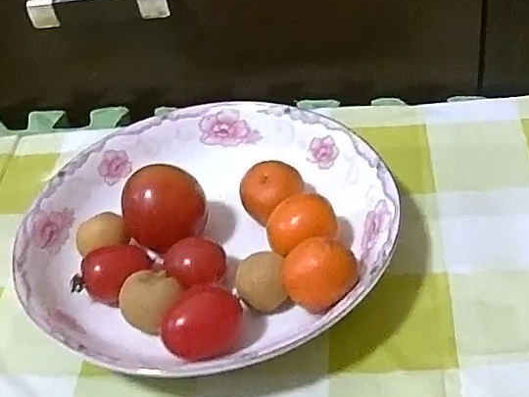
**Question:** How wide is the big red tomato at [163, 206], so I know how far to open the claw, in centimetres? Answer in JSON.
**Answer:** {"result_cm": 3.9}

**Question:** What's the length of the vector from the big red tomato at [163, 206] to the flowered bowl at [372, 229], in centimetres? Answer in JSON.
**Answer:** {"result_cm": 9.9}

